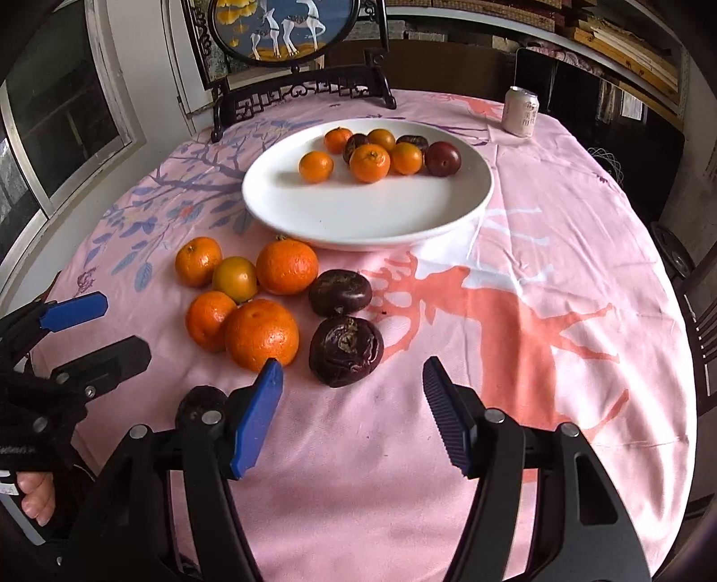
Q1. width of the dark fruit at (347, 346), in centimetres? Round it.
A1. 4

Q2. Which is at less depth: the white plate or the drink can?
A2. white plate

